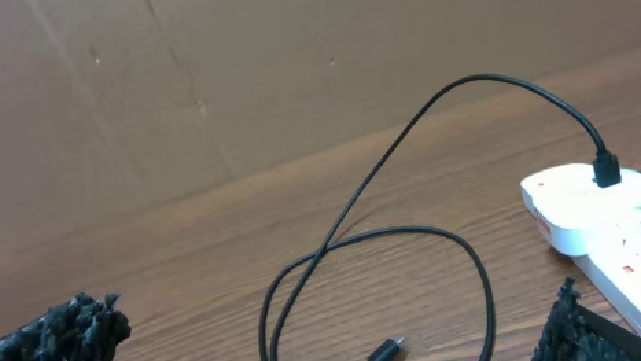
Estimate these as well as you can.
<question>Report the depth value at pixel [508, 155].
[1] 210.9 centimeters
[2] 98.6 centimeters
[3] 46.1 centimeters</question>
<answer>[3] 46.1 centimeters</answer>
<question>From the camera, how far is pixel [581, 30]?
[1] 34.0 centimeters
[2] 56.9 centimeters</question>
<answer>[2] 56.9 centimeters</answer>
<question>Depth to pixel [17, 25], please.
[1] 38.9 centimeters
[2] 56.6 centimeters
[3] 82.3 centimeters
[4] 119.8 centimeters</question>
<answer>[2] 56.6 centimeters</answer>
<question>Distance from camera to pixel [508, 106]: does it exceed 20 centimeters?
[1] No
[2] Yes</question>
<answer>[2] Yes</answer>
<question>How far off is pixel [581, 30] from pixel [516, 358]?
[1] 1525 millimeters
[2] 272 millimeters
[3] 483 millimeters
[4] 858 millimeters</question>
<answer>[3] 483 millimeters</answer>
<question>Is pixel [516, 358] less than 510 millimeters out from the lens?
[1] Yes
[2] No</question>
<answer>[1] Yes</answer>
